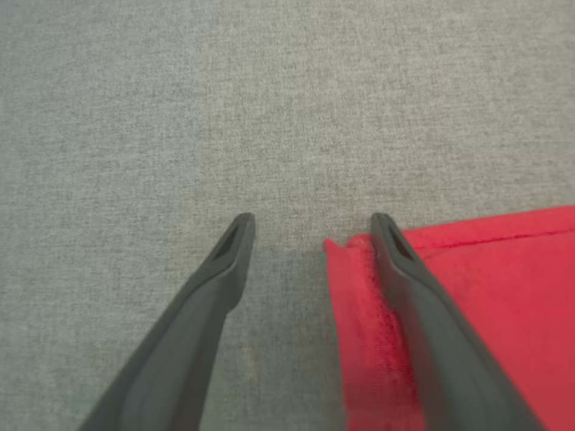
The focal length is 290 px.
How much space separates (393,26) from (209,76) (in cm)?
8.3

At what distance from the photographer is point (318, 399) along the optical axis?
0.101 meters

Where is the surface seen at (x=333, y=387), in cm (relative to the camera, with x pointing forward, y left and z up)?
(10.1, -1.6, -5.9)

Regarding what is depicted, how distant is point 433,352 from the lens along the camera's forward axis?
0.205 feet

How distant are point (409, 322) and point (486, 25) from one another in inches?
5.13

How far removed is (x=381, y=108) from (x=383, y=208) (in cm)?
4.1

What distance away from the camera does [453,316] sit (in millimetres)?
65

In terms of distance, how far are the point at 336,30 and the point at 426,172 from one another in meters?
0.074

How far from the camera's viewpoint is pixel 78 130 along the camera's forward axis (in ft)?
0.431

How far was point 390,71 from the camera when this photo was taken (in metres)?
0.117

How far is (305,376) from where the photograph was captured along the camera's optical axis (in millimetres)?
102

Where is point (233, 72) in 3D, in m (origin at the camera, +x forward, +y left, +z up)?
(0.126, 0.024, 0.063)

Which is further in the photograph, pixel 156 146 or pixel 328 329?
pixel 156 146

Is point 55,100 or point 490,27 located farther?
point 55,100

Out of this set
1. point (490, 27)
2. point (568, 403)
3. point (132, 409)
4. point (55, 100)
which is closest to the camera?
point (132, 409)

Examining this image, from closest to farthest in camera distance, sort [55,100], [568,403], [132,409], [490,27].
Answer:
[132,409], [568,403], [490,27], [55,100]

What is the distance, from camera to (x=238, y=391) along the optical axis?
0.105 metres

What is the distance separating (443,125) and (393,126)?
2.0 cm

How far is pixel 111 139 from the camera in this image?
12.8 centimetres

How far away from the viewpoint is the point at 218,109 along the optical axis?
12.3cm

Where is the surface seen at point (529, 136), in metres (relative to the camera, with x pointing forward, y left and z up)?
(0.106, -0.094, 0.031)

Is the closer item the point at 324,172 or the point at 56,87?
the point at 324,172

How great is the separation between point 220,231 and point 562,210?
12.3cm
